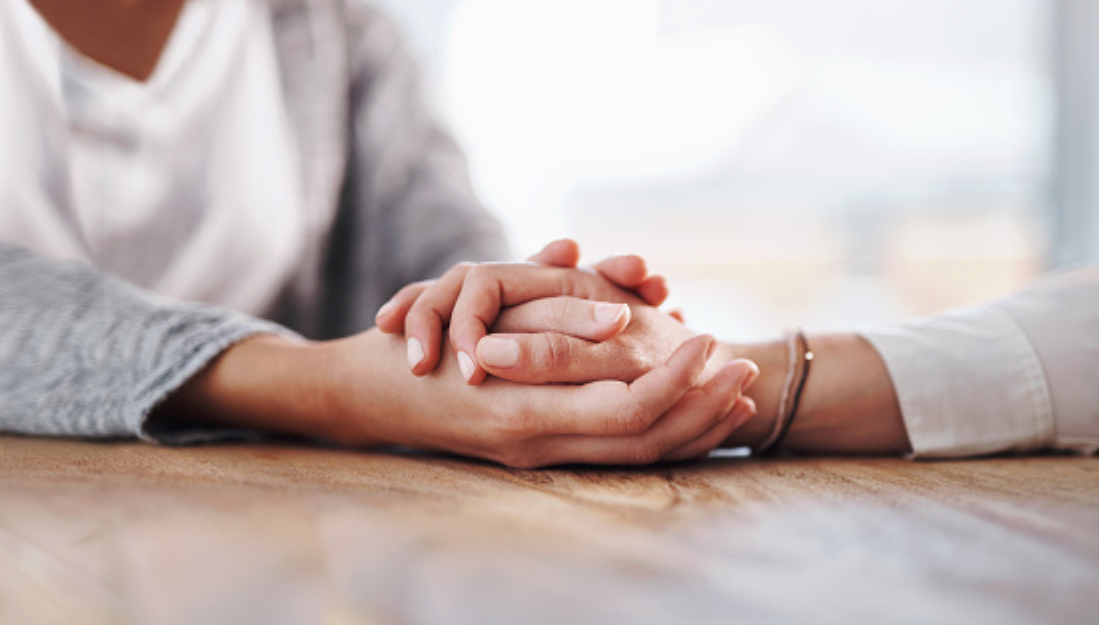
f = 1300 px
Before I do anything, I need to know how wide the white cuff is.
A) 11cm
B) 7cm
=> B
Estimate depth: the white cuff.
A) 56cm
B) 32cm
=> A
